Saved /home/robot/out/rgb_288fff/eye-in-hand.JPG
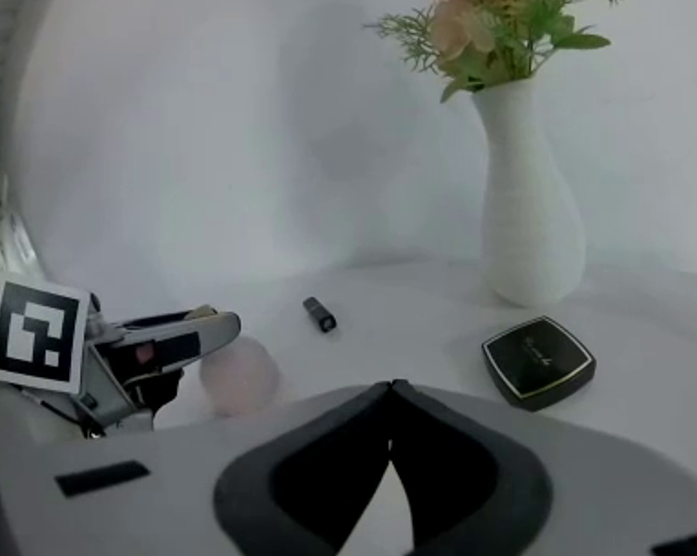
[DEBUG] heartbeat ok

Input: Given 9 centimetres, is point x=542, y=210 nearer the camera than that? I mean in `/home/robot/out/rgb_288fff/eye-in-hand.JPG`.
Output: No.
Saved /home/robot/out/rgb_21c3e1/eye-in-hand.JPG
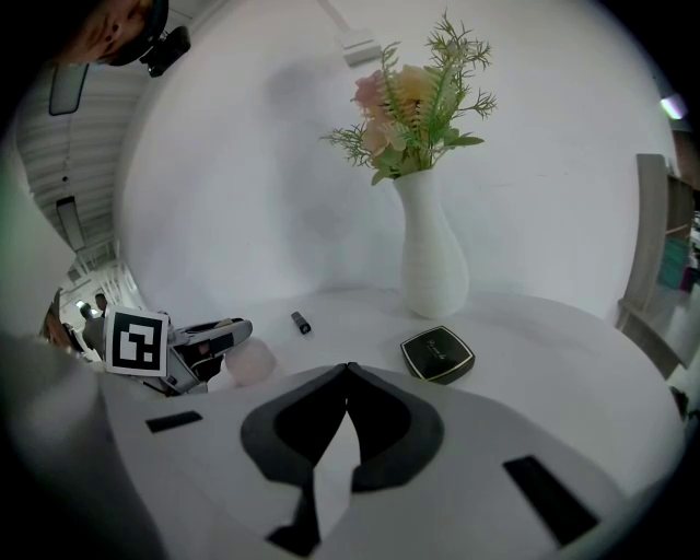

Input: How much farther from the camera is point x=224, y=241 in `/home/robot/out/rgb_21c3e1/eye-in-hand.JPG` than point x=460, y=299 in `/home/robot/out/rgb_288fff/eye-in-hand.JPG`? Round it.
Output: 21 centimetres.
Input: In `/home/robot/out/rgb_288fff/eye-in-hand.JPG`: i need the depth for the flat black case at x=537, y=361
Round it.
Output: Approx. 16 centimetres.
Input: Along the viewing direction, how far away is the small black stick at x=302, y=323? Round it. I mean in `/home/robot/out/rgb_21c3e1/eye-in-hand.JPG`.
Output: Approx. 31 centimetres.
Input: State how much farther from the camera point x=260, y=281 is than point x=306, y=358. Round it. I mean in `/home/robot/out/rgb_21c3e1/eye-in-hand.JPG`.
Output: Approx. 28 centimetres.
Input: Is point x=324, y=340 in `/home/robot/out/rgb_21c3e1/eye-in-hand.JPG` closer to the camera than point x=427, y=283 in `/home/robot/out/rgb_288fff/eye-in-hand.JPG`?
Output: Yes.
